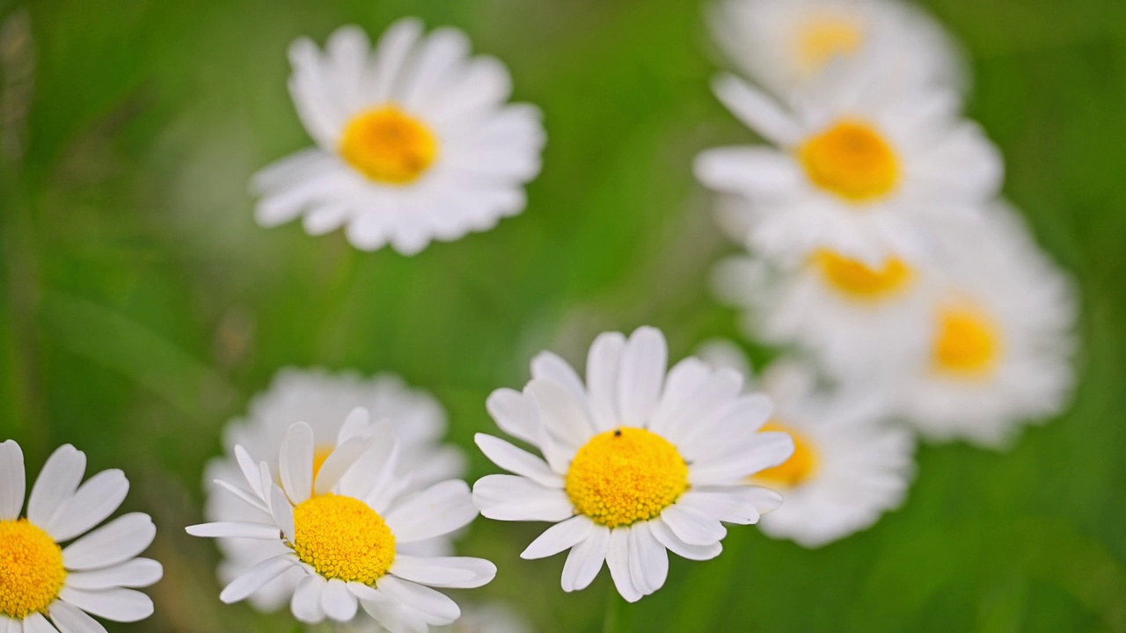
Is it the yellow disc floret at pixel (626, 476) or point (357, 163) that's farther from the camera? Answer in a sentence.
Out of the yellow disc floret at pixel (626, 476) and point (357, 163), the one further from the camera is point (357, 163).
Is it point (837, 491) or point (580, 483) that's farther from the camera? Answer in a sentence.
Out of point (837, 491) and point (580, 483), the one further from the camera is point (837, 491).
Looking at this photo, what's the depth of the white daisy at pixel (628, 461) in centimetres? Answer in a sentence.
From the look of it, the white daisy at pixel (628, 461) is 22 cm from the camera.
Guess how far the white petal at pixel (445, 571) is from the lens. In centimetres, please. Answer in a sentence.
The camera sees the white petal at pixel (445, 571) at a depth of 21 cm.
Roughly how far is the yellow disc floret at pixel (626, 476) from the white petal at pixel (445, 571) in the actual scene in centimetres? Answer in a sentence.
The yellow disc floret at pixel (626, 476) and the white petal at pixel (445, 571) are 3 cm apart.
